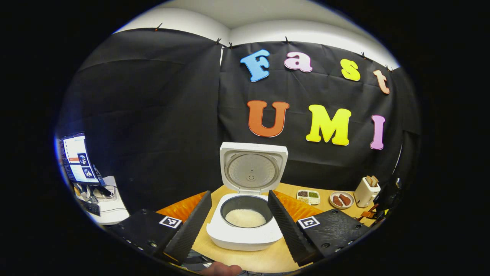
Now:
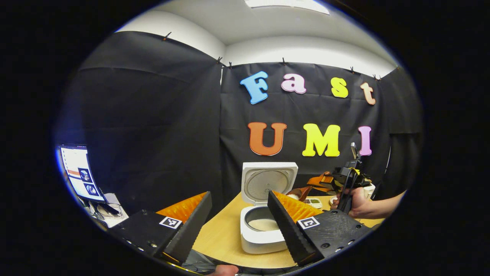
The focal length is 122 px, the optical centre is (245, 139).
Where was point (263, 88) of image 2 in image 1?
[264, 66]
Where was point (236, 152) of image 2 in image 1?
[234, 132]
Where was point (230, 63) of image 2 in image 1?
[230, 44]
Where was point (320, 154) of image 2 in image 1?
[326, 140]
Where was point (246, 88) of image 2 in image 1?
[246, 66]
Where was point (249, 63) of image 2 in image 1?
[250, 42]
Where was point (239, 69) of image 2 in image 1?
[240, 48]
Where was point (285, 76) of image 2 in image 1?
[288, 54]
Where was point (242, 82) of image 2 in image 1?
[242, 60]
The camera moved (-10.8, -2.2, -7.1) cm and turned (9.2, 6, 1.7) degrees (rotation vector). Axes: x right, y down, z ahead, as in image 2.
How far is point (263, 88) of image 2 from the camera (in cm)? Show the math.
Same point in image 1: (264, 66)
Lens distortion: too large to triangulate
Estimated depth: about 97.2 cm
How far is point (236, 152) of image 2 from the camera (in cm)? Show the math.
Same point in image 1: (234, 132)
Lens distortion: small
With the camera's turn undone = (234, 132) rotated by (-9.2, -6, -1.7) degrees = (221, 152)
Shift in x = 221 - 236 = -15 px
Pixels from centre = 221 - 245 = -24 px
Depth = (focal length * move right - pixels from centre * move ahead) / shift = (122 * (-10.8) - (-24) * (-7.1)) / (-15) = (-1317.6 - 170.4) / (-15) = -1488 / (-15) = 99.2 cm
